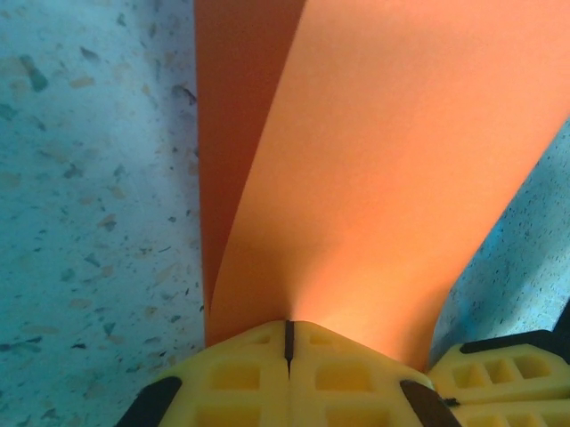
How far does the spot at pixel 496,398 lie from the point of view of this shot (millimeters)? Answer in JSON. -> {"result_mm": 126}
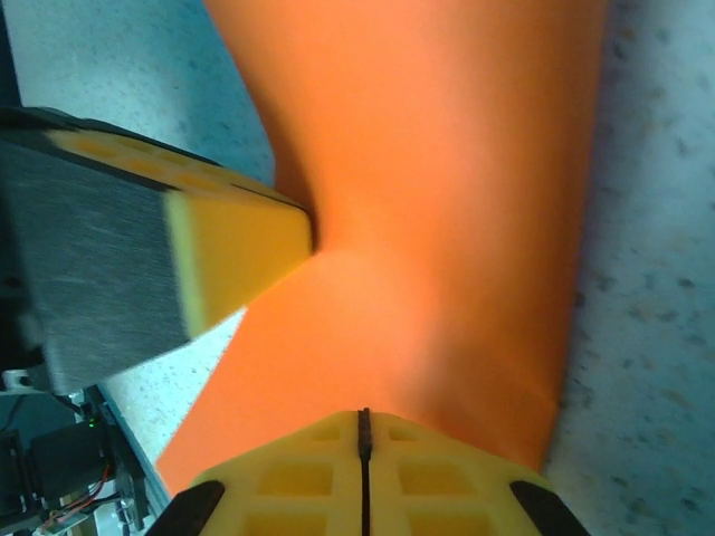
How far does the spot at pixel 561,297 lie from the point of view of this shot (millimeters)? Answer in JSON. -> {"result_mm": 73}
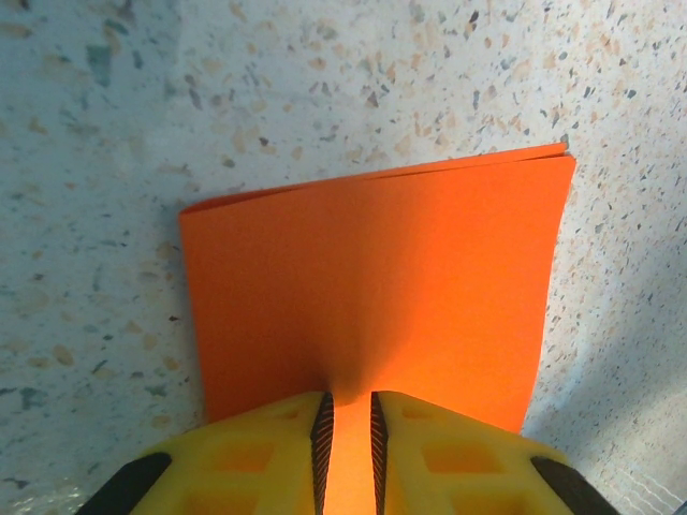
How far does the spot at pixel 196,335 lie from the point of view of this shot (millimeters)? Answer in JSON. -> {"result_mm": 69}
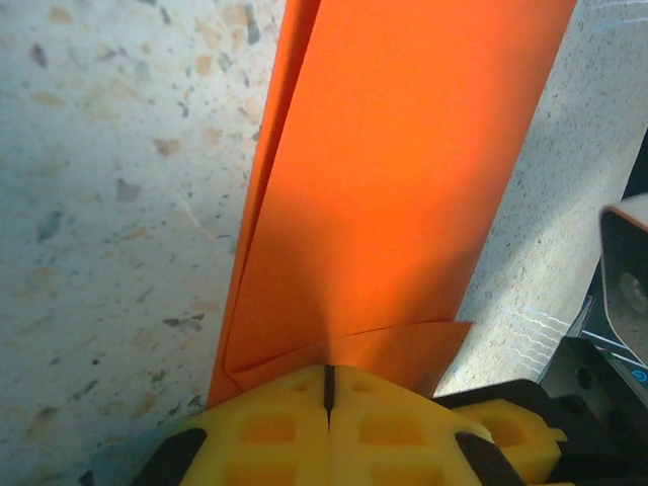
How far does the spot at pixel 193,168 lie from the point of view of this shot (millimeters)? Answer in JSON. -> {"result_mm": 54}
